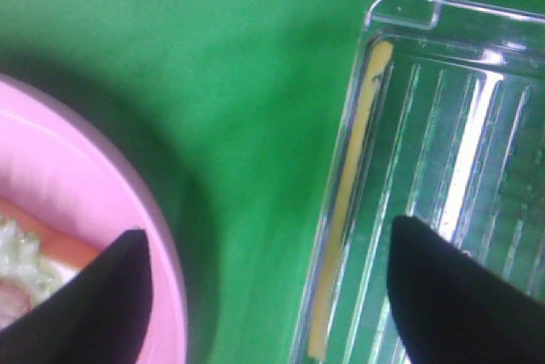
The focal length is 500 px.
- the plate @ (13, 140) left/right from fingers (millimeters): 102 to the left
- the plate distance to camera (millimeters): 212
